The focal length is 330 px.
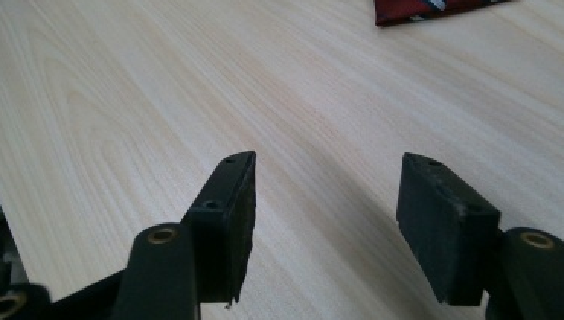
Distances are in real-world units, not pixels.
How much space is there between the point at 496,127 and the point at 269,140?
0.10 metres

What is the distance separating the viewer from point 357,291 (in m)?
0.13

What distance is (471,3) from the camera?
0.14m

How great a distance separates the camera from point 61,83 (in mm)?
216

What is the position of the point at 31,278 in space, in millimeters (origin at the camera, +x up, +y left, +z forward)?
(-61, 129, 176)

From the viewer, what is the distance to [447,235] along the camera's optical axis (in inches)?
2.83

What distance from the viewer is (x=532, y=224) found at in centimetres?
11.5

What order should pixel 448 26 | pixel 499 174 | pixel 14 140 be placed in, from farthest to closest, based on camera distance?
pixel 14 140 > pixel 448 26 > pixel 499 174

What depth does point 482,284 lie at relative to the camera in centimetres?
7.0

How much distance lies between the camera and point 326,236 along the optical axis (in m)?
0.14

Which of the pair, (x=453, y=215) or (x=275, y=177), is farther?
(x=275, y=177)

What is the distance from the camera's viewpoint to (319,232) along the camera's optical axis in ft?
0.45

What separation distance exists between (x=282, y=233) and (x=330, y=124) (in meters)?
0.05

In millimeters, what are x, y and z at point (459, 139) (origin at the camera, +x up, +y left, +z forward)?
(8, -72, 131)

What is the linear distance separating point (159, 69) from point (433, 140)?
153mm

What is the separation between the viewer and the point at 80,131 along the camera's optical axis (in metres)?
0.20

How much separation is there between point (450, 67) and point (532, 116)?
0.123 feet

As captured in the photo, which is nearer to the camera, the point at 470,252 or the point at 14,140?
the point at 470,252

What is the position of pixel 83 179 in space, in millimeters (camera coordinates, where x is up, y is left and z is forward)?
(-10, 109, 186)

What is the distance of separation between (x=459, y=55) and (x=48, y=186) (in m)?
0.23

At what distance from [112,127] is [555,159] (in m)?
0.21

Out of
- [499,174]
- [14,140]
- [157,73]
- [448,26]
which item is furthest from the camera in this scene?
[14,140]

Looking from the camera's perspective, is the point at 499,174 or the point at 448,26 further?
the point at 448,26
